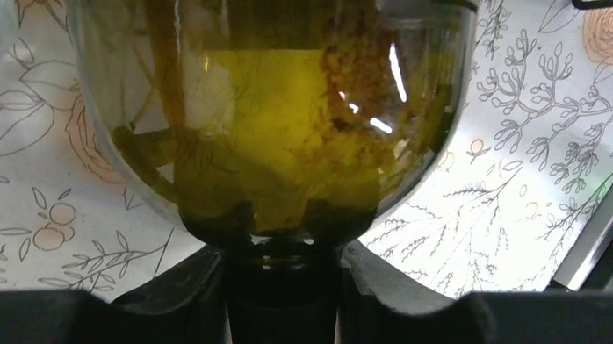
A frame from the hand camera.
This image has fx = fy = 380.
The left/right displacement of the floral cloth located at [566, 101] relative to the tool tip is 13.4 cm right.
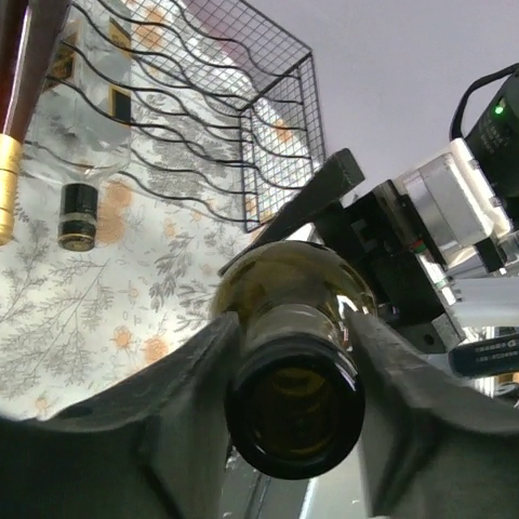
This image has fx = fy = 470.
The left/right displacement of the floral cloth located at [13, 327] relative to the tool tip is 23.5 cm left.
